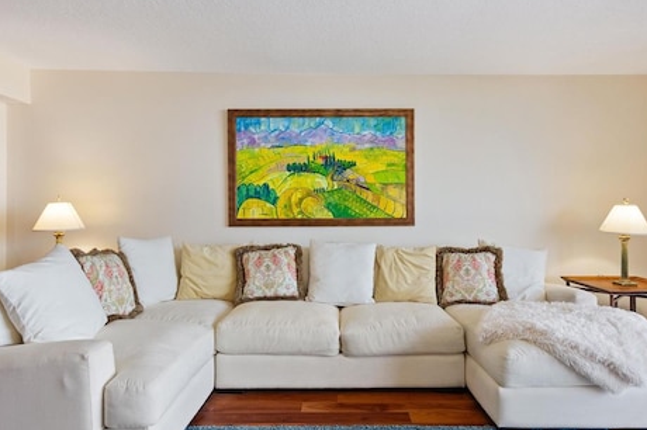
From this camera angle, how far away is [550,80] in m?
3.81

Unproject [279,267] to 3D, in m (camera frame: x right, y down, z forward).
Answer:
(-0.33, 0.40, 3.43)

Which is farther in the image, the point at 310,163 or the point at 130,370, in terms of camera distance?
the point at 310,163

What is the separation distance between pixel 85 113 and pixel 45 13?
1.29 meters

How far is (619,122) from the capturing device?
149 inches

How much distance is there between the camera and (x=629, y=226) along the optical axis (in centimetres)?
327

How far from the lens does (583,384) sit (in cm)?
225

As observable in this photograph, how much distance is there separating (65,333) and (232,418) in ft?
3.22

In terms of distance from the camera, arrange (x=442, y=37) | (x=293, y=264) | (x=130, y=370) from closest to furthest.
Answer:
(x=130, y=370) < (x=442, y=37) < (x=293, y=264)

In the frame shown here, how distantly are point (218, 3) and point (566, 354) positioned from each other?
2633 mm

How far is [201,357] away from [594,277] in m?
3.11

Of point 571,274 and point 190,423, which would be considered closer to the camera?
point 190,423

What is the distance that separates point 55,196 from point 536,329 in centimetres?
382

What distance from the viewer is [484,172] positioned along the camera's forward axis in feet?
12.6

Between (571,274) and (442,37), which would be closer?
(442,37)

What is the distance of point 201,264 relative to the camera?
11.7ft

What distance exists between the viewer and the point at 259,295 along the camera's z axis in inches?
132

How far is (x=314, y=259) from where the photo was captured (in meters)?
3.50

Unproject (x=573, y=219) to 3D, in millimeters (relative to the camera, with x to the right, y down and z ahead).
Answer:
(2175, 41, 3820)

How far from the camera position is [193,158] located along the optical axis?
3.86 meters

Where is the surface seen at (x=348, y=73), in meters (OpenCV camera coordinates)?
(0.21, -1.21, 3.79)

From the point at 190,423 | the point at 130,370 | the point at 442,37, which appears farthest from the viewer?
the point at 442,37

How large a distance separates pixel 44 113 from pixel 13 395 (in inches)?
110
